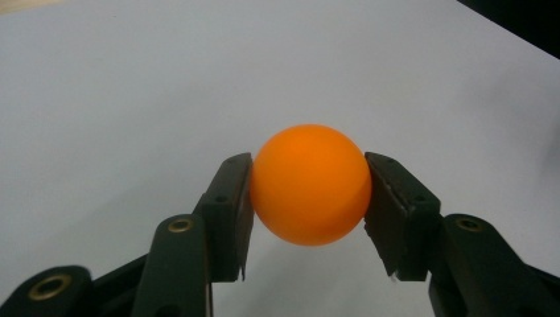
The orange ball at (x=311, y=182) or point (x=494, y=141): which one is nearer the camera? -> the orange ball at (x=311, y=182)
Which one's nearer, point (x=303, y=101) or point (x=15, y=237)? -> point (x=15, y=237)
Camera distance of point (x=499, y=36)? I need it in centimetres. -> about 37 cm
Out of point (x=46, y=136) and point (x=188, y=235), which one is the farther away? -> point (x=46, y=136)
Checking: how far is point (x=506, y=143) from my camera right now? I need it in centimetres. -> about 26 cm
